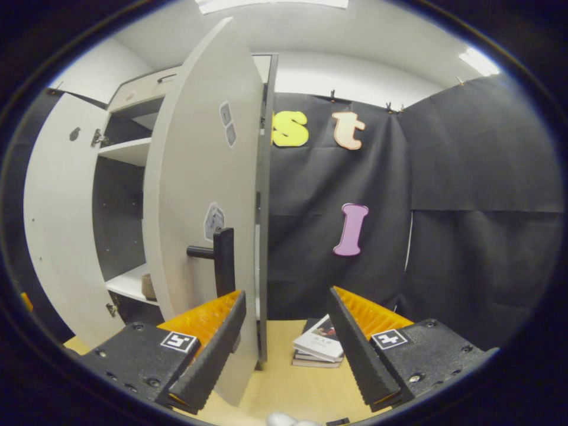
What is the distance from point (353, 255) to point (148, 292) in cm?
89.7

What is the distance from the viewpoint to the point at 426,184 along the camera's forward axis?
79.3 centimetres

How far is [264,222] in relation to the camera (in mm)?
355

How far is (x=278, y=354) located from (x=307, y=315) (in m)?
0.387

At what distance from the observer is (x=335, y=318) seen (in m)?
0.115

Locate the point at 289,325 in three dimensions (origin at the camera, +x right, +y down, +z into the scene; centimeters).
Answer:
(2.8, 61.6, 76.8)

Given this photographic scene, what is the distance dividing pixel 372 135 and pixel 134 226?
4.349 feet

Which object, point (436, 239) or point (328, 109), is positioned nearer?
point (436, 239)

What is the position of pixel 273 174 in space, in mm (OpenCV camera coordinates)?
(-54, -218, 920)

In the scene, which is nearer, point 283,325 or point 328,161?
point 283,325

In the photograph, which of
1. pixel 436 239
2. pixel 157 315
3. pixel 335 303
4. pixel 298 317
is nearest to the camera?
pixel 335 303

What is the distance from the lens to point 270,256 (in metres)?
0.889

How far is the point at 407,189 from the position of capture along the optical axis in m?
0.921

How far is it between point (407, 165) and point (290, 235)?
0.839 meters

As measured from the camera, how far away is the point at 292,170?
0.928 m

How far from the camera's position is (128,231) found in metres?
0.507

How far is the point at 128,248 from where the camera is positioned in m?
0.497

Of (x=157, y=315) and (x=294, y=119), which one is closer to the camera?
(x=157, y=315)

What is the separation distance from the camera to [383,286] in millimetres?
905

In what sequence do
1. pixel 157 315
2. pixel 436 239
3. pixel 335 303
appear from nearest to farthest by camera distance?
pixel 335 303 → pixel 157 315 → pixel 436 239

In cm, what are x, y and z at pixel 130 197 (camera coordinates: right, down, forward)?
(-55.8, -7.0, 51.8)

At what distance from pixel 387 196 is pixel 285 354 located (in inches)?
39.14

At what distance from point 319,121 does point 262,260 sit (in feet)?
3.182
